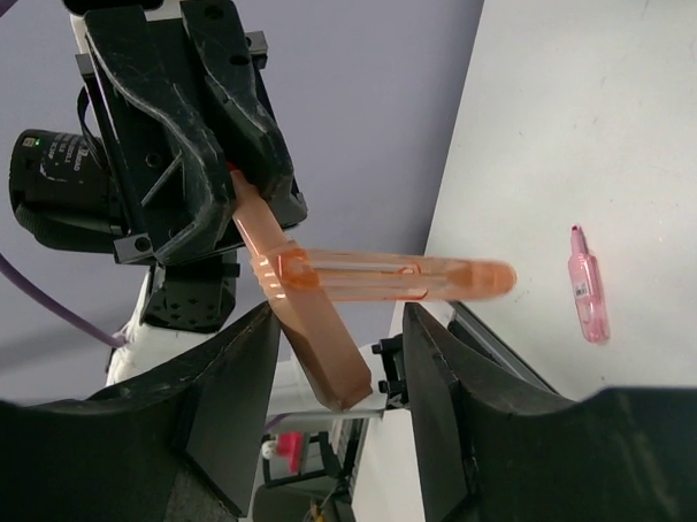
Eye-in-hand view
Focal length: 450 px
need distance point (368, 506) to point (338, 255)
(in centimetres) About 95 cm apart.
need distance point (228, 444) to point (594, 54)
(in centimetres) About 52 cm apart.
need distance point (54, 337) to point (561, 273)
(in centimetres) About 74 cm apart.
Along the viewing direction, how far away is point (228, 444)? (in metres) 0.09 m.
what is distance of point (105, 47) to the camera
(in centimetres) 16 cm from the camera.
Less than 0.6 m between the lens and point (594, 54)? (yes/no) Yes
